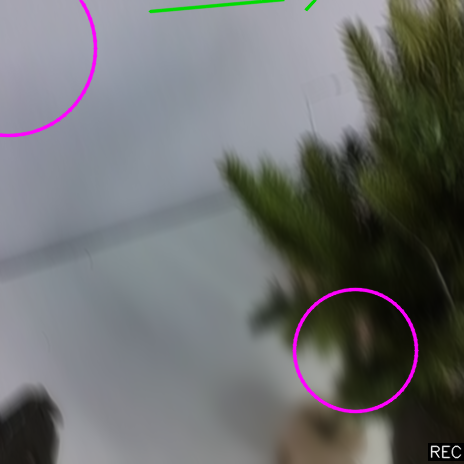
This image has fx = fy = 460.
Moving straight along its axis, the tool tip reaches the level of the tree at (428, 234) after 9.0 cm.
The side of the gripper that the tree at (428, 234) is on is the right.
